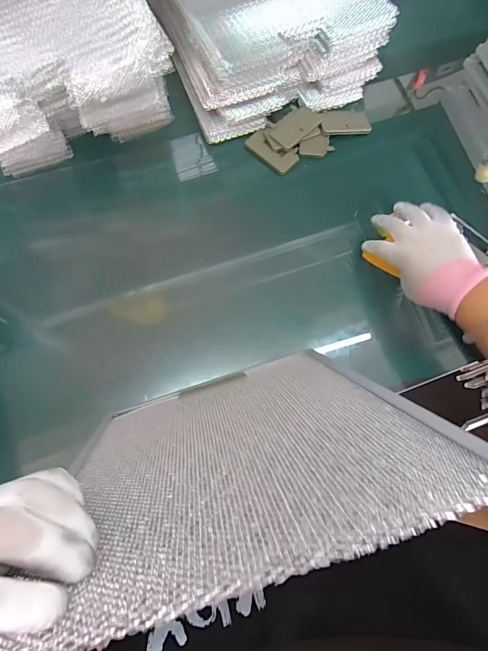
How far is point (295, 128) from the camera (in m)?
0.58
